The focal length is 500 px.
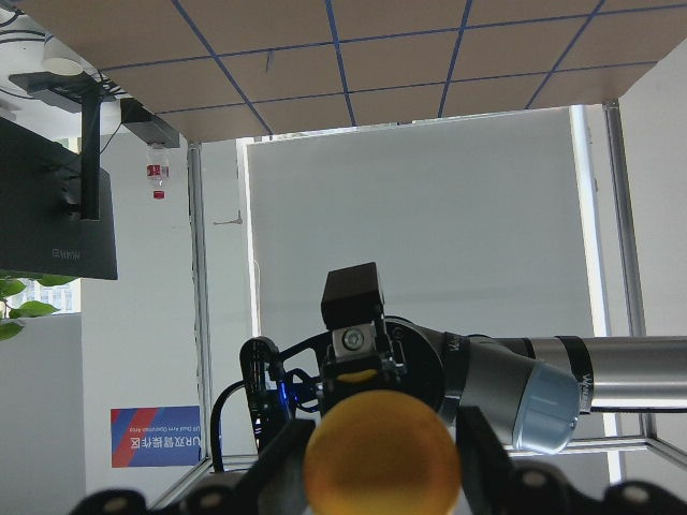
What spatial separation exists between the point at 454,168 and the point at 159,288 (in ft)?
5.253

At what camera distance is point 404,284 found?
2488 mm

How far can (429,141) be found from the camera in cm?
251.2

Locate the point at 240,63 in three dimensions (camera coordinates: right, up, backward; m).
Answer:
(-0.209, 0.394, -1.003)

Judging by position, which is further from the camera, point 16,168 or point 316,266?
point 316,266

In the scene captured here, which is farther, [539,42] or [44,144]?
[44,144]

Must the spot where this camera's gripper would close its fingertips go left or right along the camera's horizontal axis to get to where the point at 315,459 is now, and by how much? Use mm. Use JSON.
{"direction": "left", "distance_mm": 21}

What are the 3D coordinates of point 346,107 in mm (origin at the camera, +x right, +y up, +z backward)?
(3, 389, -1281)

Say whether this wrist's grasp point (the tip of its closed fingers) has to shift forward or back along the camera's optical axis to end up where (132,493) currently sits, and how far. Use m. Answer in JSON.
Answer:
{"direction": "back", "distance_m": 0.052}

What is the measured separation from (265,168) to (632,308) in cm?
182.4

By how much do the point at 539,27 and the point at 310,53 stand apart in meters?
0.446

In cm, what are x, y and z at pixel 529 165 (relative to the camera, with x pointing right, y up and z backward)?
(90.9, 46.1, -245.4)

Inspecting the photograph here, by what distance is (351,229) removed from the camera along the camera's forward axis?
2.529 meters

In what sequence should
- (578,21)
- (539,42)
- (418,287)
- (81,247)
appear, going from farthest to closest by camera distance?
(418,287), (81,247), (539,42), (578,21)

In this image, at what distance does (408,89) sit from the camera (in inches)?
47.15

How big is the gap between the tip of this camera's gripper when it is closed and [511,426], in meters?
0.297

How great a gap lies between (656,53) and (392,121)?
0.639 m

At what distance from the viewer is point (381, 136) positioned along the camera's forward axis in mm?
2539

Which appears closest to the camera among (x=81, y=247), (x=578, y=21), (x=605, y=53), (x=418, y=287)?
(x=578, y=21)

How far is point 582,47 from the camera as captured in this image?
1.057 m

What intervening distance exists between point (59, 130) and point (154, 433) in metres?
1.604

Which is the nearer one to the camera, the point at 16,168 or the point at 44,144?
the point at 16,168

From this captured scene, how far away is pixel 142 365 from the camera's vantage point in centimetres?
250.5

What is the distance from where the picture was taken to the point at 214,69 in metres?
1.012

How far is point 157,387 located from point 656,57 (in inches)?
94.58

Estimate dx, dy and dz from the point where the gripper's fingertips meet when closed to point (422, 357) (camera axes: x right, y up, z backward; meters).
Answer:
(0.036, -0.004, -0.152)

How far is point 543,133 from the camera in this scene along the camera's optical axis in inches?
96.70
